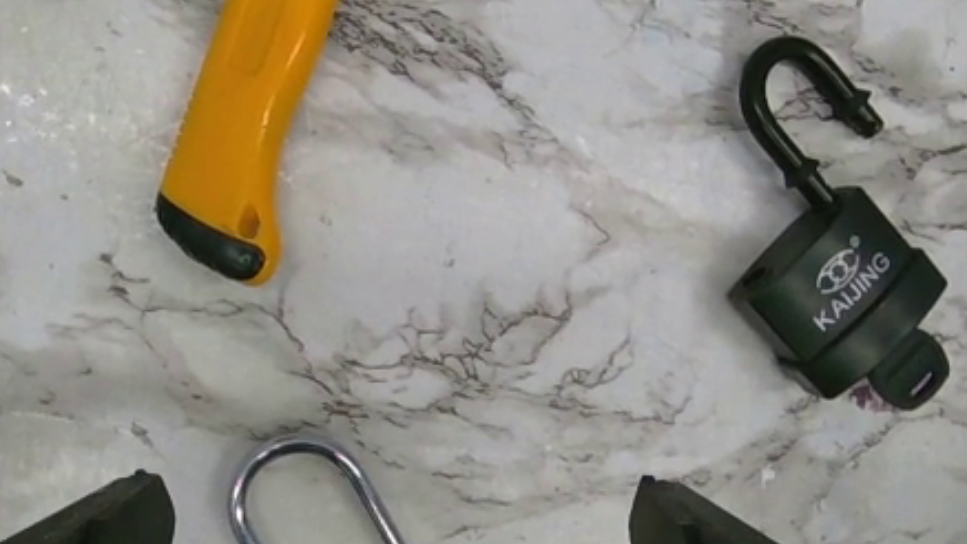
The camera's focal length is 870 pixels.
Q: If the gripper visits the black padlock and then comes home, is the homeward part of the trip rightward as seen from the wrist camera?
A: no
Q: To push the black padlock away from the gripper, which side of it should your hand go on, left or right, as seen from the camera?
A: left
